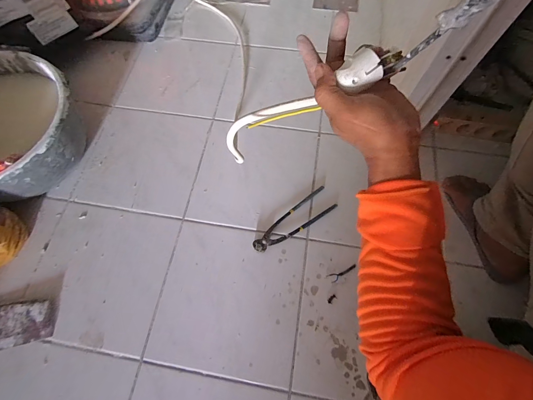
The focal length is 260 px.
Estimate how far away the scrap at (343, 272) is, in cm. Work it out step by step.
Edges: (327, 277), (356, 265)
Physical span ≈ 6.9 cm
Span in the image = √((356 − 327)² + (277 − 265)²) = 31 px
Depth = focal length × physical span ÷ span in the image = 260 × 6.9 ÷ 31 = 57.9 cm
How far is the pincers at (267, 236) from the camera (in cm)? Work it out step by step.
Edges: (254, 241), (321, 191)
Physical span ≈ 19.8 cm
Span in the image = √((321 − 254)² + (241 − 191)²) = 84 px
Depth = focal length × physical span ÷ span in the image = 260 × 19.8 ÷ 84 = 61.3 cm
